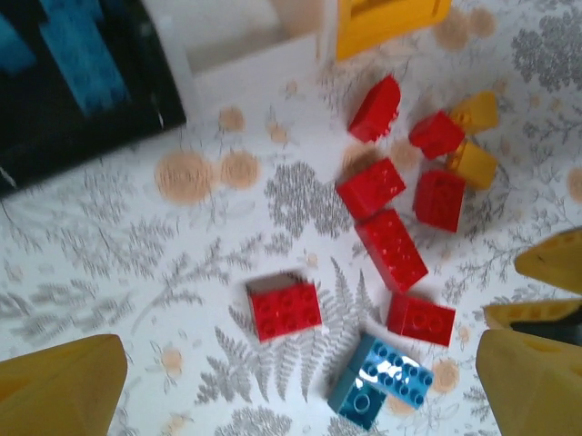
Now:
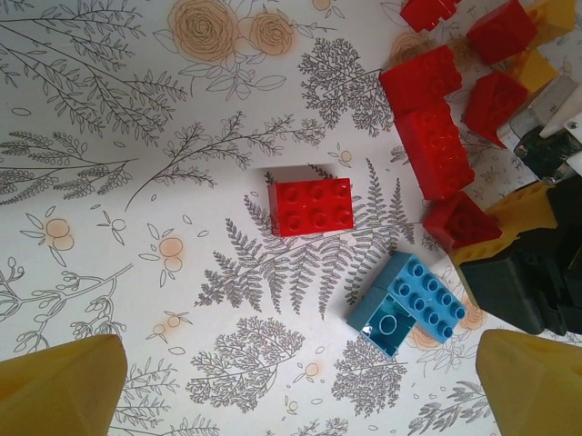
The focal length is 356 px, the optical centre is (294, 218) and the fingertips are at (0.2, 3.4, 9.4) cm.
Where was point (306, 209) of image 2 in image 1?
[278, 315]
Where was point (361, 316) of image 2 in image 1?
[339, 396]
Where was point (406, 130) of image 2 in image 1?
[363, 235]
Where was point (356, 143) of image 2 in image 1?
[321, 245]
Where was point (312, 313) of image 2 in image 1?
[296, 398]
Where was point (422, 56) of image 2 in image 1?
[369, 170]
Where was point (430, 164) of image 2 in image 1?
[386, 265]
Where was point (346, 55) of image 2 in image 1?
[304, 174]
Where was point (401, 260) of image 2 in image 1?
[368, 344]
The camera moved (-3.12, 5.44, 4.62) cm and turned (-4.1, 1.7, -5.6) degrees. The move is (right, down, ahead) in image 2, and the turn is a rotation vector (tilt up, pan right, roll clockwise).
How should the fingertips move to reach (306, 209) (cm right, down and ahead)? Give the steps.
Match in image 1: (278, 315)
Lens distortion: small
With the camera's turn undone = (278, 315) rotated by (4.1, -1.7, 5.6) degrees = (260, 286)
Shift in y = 286 - 209 = 77 px
Pixels from centre = 286 - 218 = 68 px
Depth = (focal length · move down - pixels from centre · move ahead) / shift = (356 · 5.44 - 68 · 4.62) / 77 = (1936.64 - 314.16) / 77 = 1622.48 / 77 = 21.1 cm
Right of the camera = (x - centre x) · depth / focal length = (306 - 294) · 21.1 / 356 = 0.7 cm
Down from the camera = (y - centre y) · depth / focal length = (209 - 218) · 21.1 / 356 = -0.5 cm
From the fingertips = (right, down, depth) - fingertips = (0.7, -0.5, 21.1) - (0.2, 3.4, 9.4) = (0.5, -3.9, 11.7) cm
Between the fingers? no
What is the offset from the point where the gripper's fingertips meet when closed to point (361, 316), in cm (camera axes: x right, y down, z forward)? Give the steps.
Match in image 1: (339, 396)
Lens distortion: small
With the camera's turn undone = (339, 396) rotated by (4.1, -1.7, 5.6) degrees = (311, 368)
Shift in y = 368 - 316 = 52 px
Pixels from centre = 368 - 218 = 150 px
Depth = (focal length · move down - pixels from centre · move ahead) / shift = (356 · 5.44 - 150 · 4.62) / 52 = (1936.64 - 693) / 52 = 1243.64 / 52 = 23.9 cm
Right of the camera = (x - centre x) · depth / focal length = (361 - 294) · 23.9 / 356 = 4.5 cm
Down from the camera = (y - centre y) · depth / focal length = (316 - 218) · 23.9 / 356 = 6.6 cm
From the fingertips = (right, down, depth) - fingertips = (4.5, 6.6, 23.9) - (0.2, 3.4, 9.4) = (4.3, 3.2, 14.5) cm
Between the fingers? no
